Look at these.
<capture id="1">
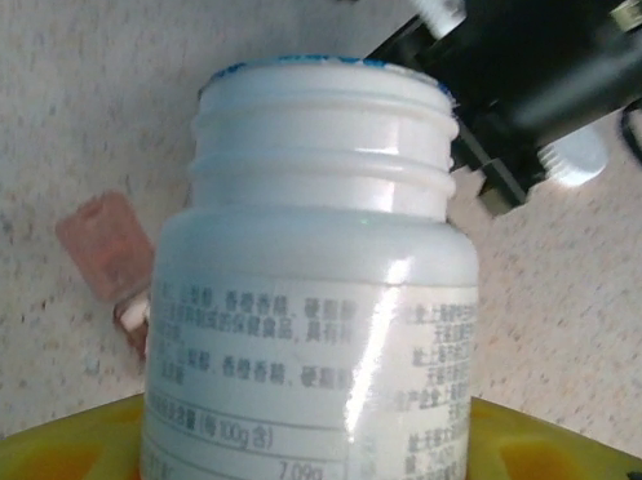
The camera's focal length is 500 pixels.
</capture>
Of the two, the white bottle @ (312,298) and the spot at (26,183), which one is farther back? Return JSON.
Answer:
{"estimate": "spot at (26,183)"}
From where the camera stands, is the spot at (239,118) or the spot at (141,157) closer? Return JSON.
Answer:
{"estimate": "spot at (239,118)"}
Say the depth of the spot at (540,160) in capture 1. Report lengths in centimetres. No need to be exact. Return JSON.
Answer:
{"estimate_cm": 17}
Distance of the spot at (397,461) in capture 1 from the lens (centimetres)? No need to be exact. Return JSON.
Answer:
{"estimate_cm": 6}
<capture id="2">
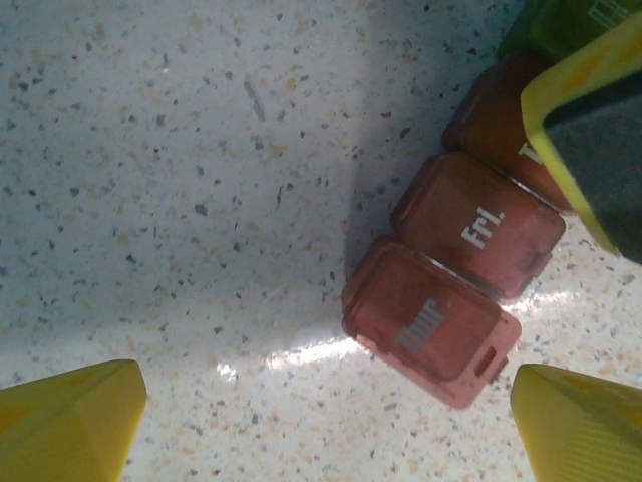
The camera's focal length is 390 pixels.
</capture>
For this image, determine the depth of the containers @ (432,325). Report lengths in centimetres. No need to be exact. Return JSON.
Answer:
{"estimate_cm": 10}
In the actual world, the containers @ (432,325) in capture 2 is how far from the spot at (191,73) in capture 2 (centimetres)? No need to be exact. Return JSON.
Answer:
{"estimate_cm": 10}
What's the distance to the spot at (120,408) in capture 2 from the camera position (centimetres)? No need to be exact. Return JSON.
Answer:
{"estimate_cm": 9}
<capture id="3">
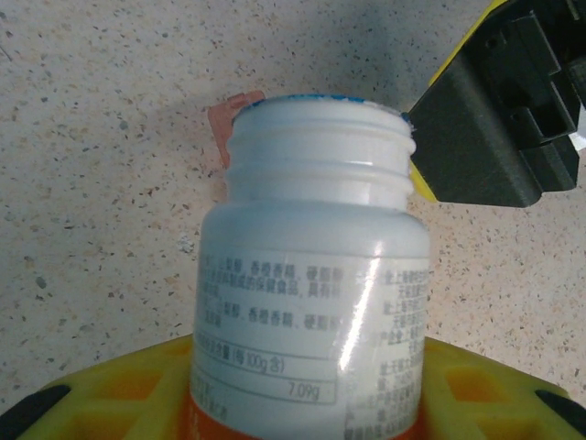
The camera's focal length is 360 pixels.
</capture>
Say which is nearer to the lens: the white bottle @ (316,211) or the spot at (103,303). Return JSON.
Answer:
{"estimate": "white bottle @ (316,211)"}
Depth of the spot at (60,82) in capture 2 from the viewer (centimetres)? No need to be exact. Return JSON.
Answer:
{"estimate_cm": 11}
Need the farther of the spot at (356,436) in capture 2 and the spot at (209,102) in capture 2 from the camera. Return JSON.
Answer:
{"estimate": "spot at (356,436) in capture 2"}
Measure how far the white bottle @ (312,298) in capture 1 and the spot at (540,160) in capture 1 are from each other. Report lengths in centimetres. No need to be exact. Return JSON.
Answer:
{"estimate_cm": 14}
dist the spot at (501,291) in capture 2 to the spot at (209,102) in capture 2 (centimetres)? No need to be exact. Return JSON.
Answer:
{"estimate_cm": 10}
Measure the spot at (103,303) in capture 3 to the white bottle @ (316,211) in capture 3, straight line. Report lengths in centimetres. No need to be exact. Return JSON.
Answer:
{"estimate_cm": 14}
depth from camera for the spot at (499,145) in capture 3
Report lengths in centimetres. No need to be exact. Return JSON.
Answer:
{"estimate_cm": 12}
